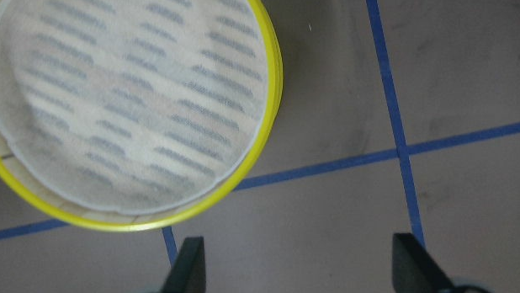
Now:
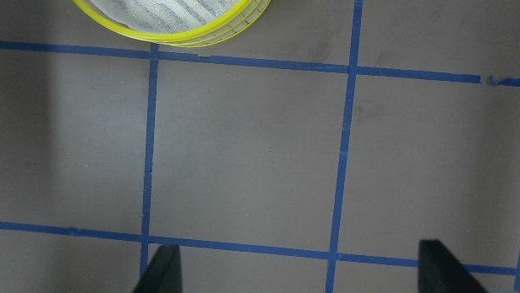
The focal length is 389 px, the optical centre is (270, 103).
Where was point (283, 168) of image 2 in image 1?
[353, 292]
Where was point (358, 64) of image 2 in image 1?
[408, 143]
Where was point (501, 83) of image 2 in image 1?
out of view
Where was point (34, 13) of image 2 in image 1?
[10, 193]
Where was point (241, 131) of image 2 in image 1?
[290, 262]
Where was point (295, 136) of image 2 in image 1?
[357, 250]
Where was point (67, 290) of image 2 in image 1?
out of view
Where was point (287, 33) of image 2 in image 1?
[310, 131]
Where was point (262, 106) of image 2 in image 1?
[306, 225]
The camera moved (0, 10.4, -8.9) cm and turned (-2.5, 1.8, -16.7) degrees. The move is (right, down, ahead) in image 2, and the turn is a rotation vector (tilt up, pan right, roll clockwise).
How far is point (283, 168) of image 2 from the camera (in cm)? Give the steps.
In image 1: (353, 292)
Lens distortion: small
With the camera's turn undone = (353, 292) rotated by (2.5, -1.8, 16.7) degrees = (285, 285)
Disparity in y = 285 - 168 = 117 px
Pixels from centre = 285 - 103 = 182 px
Depth = (focal length · move down - pixels from centre · move ahead) / disparity = (389 · 10.4 - 182 · (-8.9)) / 117 = (4045.6 - (-1619.8)) / 117 = 5665.4 / 117 = 48.4 cm
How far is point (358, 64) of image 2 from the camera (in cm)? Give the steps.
In image 1: (408, 143)
Lens distortion: small
With the camera's turn undone = (408, 143) rotated by (2.5, -1.8, 16.7) degrees = (379, 161)
Disparity in y = 161 - 64 = 97 px
Pixels from centre = 161 - 103 = 58 px
Depth = (focal length · move down - pixels from centre · move ahead) / disparity = (389 · 10.4 - 58 · (-8.9)) / 97 = (4045.6 - (-516.2)) / 97 = 4561.8 / 97 = 47.0 cm
